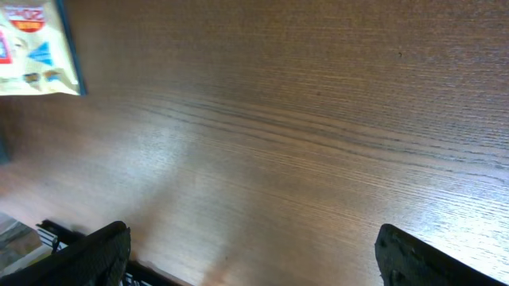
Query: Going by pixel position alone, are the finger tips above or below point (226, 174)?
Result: below
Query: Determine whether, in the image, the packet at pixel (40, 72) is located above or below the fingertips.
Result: above
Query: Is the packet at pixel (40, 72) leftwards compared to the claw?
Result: yes
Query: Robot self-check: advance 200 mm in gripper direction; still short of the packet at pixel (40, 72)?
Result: yes
